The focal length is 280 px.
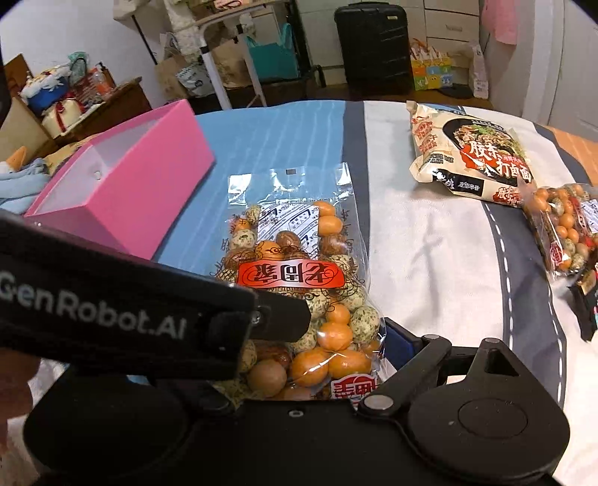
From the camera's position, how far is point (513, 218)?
0.223 m

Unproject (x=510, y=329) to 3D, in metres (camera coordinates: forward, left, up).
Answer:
(0.168, -0.171, -0.056)

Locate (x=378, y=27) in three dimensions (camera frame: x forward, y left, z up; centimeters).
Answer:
(97.1, -40.3, 113.9)

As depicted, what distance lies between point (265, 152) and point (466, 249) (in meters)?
0.301

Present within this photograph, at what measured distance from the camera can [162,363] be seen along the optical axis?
0.057 m

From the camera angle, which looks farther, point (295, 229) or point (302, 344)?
point (295, 229)

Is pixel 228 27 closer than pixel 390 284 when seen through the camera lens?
No

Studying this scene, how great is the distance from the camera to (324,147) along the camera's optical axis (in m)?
0.365

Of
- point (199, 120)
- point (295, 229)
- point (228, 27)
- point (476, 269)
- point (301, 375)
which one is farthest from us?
point (228, 27)

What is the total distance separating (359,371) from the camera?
11.3cm

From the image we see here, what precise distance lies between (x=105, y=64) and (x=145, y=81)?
343 mm

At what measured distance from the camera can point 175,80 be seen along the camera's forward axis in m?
1.348

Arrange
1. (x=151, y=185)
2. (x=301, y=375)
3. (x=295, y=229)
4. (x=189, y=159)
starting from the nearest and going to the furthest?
(x=301, y=375) < (x=295, y=229) < (x=151, y=185) < (x=189, y=159)

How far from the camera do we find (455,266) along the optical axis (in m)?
0.217

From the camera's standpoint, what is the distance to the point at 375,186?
30.0cm

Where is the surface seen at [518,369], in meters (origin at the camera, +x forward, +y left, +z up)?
(0.063, -0.071, -0.035)

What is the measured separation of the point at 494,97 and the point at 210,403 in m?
1.800

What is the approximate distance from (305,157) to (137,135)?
29.3 centimetres

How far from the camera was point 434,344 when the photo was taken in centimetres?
8.8

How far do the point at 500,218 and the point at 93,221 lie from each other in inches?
16.47

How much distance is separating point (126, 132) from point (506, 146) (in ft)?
1.871

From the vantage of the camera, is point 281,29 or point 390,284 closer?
point 390,284

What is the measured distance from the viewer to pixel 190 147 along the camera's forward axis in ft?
1.124
